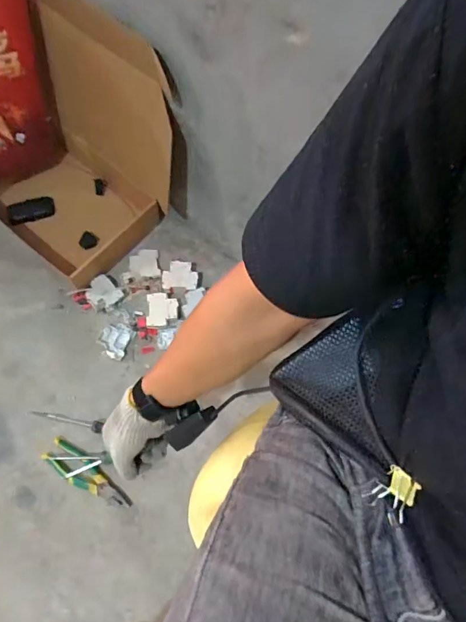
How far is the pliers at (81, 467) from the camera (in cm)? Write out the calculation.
Opposite edges: (42, 456), (132, 501)
Physical size across the view ≈ 19.9 cm
Size in the image = √((132 − 42)² + (501 − 456)²) = 101 px
Focal length ≈ 440 px
Distance = focal length × physical size ÷ size in the image = 440 × 19.9 ÷ 101 = 86.7 cm
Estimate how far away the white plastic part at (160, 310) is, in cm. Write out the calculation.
Opposite edges: (160, 292), (160, 328)
Physical size across the view ≈ 7.9 cm
Size in the image = 328 − 292 = 36 px
Distance = focal length × physical size ÷ size in the image = 440 × 7.9 ÷ 36 = 96.6 cm
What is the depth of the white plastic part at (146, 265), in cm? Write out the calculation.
Opposite edges: (128, 265), (159, 266)
Physical size across the view ≈ 7.2 cm
Size in the image = √((159 − 128)² + (266 − 265)²) = 31 px
Distance = focal length × physical size ÷ size in the image = 440 × 7.2 ÷ 31 = 102.2 cm
